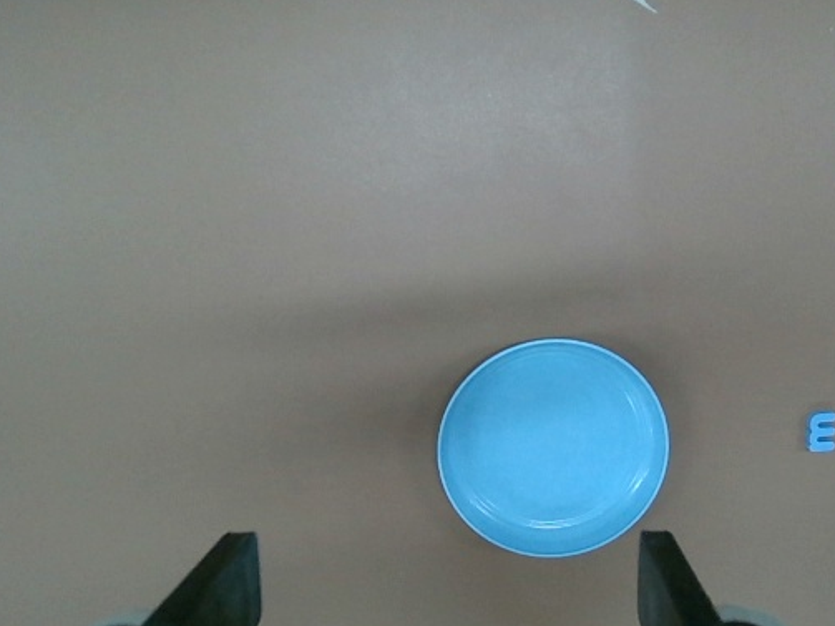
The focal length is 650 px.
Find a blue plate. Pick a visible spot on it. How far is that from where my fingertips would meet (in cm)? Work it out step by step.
Where the fingertips would meet: pixel (451, 546), depth ≈ 16.4 cm
Blue plate: pixel (555, 427), depth ≈ 56.4 cm
Ahead = object depth − fingertip depth = 56.4 − 16.4 = 40.0 cm
Right of the fingertips ≈ 6.6 cm
Down from the fingertips ≈ 4.7 cm
Straight-line distance = √(ahead² + right² + down²) = √(40.0² + 6.6² + 4.7²) = 40.8 cm
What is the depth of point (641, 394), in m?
0.551
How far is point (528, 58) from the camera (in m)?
0.516
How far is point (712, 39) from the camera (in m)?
0.518
